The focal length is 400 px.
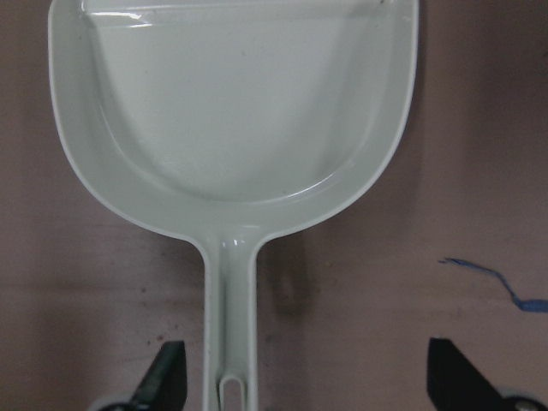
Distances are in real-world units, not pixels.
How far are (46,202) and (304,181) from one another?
7.65 inches

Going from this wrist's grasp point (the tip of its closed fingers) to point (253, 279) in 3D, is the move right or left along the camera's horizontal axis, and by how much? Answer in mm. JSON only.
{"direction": "left", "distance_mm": 24}

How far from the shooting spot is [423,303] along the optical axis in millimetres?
299

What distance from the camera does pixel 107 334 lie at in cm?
31.1

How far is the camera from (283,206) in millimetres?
281

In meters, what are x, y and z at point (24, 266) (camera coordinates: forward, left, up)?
(0.307, 0.194, -0.047)

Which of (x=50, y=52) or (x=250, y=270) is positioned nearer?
(x=250, y=270)

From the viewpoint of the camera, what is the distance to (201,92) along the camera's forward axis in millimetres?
284

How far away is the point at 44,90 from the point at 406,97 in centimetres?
25.3

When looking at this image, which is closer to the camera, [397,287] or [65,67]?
[65,67]

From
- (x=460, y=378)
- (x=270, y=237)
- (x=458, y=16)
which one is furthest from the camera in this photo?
(x=458, y=16)

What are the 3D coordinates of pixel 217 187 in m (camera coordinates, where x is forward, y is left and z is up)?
(0.292, 0.042, 0.014)

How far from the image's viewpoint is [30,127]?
0.293 m

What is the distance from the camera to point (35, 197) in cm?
30.0

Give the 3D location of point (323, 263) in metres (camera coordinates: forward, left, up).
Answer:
(0.298, -0.035, -0.043)

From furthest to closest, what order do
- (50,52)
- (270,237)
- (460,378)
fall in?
1. (50,52)
2. (270,237)
3. (460,378)

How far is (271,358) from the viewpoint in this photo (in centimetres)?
30.9

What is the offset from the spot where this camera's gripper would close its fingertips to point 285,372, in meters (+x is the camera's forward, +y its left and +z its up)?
(0.150, 0.004, -0.073)

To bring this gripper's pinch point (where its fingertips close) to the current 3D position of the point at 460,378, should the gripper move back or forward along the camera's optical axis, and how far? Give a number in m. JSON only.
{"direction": "back", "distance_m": 0.041}

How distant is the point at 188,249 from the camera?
30.0cm

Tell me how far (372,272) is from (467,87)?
14.8 centimetres

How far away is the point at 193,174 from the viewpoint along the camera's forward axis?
29.2 centimetres

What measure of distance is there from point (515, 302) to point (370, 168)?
0.165 meters

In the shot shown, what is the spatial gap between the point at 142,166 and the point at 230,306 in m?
0.127

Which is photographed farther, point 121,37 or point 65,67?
point 121,37

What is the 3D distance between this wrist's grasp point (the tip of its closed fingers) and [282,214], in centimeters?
11.0

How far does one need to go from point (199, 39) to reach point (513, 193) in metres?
0.249
